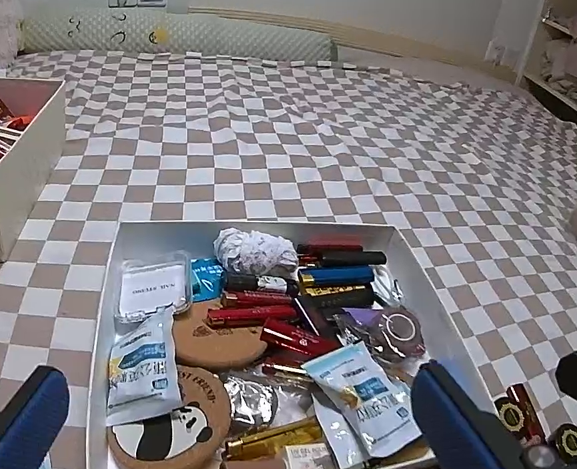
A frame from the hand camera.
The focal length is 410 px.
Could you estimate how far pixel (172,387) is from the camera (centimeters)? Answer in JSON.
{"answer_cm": 26.6}
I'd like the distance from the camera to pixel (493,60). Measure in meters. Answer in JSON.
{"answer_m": 1.408}
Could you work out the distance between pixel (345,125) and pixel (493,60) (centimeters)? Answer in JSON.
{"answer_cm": 107.1}
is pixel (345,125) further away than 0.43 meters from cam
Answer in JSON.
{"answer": true}
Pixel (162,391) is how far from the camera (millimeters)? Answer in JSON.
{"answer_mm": 264}
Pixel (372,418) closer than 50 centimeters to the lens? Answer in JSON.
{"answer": true}
